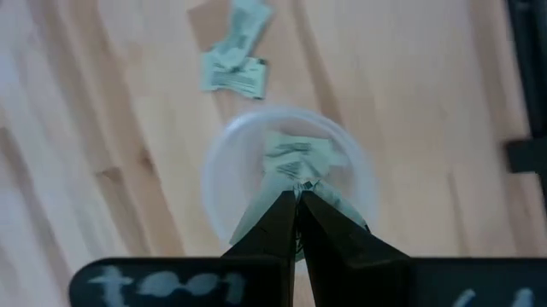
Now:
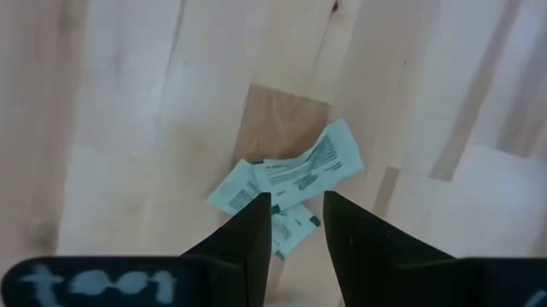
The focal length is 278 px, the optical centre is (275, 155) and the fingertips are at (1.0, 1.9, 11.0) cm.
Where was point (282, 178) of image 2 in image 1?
[227, 47]
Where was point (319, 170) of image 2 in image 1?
[244, 29]
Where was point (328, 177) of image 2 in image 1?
[252, 29]
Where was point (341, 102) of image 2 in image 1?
out of view
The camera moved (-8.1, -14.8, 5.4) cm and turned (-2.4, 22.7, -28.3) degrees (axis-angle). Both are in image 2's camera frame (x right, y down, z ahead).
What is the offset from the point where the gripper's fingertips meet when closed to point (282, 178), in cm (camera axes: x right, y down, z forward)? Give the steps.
Match in image 1: (227, 47)
Lens distortion: small
Without the rotation = (227, 47) rotated by (2.4, -22.7, 28.3) degrees = (175, -20)
Parallax in y = -20 − 178 = -198 px
Pixels from centre = -20 − 155 = -175 px
Depth = (focal length × move down − pixels from centre × move ahead) ÷ parallax = (278 × (-14.8) − (-175) × 5.4) ÷ (-198) = (-4114.4 − (-945)) ÷ (-198) = -3169.4 ÷ (-198) = 16.0 cm
Right of the camera = (x − centre x) × depth ÷ focal length = (282 − 275) × 16.0 ÷ 278 = 0.4 cm
Down from the camera = (y − centre y) × depth ÷ focal length = (178 − 155) × 16.0 ÷ 278 = 1.3 cm
Offset = (right, down, depth) − fingertips = (0.4, 1.3, 16.0) − (1.0, 1.9, 11.0) = (-0.6, -0.6, 5.0) cm
Between the fingers? no
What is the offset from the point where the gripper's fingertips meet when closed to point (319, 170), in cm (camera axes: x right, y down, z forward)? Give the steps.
Match in image 1: (244, 29)
Lens distortion: small
Without the rotation = (244, 29) rotated by (2.4, -22.7, 28.3) degrees = (202, -24)
Parallax in y = -24 − 170 = -194 px
Pixels from centre = -24 − 155 = -179 px
Depth = (focal length × move down − pixels from centre × move ahead) ÷ parallax = (278 × (-14.8) − (-179) × 5.4) ÷ (-194) = (-4114.4 − (-966.6)) ÷ (-194) = -3147.8 ÷ (-194) = 16.2 cm
Right of the camera = (x − centre x) × depth ÷ focal length = (319 − 275) × 16.2 ÷ 278 = 2.6 cm
Down from the camera = (y − centre y) × depth ÷ focal length = (170 − 155) × 16.2 ÷ 278 = 0.9 cm
Offset = (right, down, depth) − fingertips = (2.6, 0.9, 16.2) − (1.0, 1.9, 11.0) = (1.6, -1.0, 5.2) cm
Between the fingers? no
